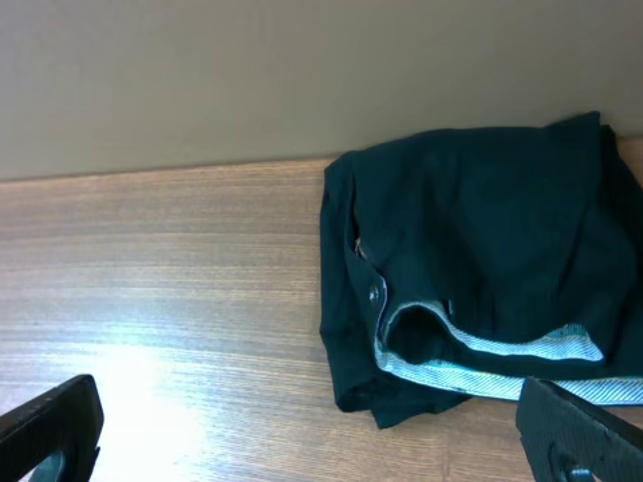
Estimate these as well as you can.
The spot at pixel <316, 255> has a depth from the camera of 44.6 cm.
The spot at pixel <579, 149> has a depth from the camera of 37.4 cm.
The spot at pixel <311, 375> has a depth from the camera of 38.6 cm.
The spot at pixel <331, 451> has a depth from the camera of 35.1 cm.
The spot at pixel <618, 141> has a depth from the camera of 42.6 cm.
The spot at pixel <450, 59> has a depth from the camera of 35.9 cm.
